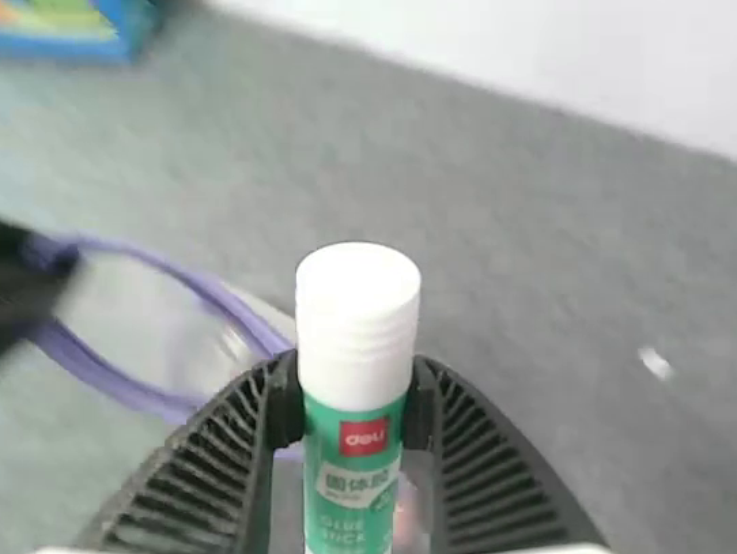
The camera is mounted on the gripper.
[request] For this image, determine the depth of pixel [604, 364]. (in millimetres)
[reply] roughly 413 millimetres
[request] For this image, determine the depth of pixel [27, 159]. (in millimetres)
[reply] roughly 608 millimetres
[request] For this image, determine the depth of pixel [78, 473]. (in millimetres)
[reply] roughly 418 millimetres
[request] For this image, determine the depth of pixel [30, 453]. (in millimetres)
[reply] roughly 434 millimetres
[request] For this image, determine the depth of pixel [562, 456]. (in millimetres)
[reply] roughly 380 millimetres
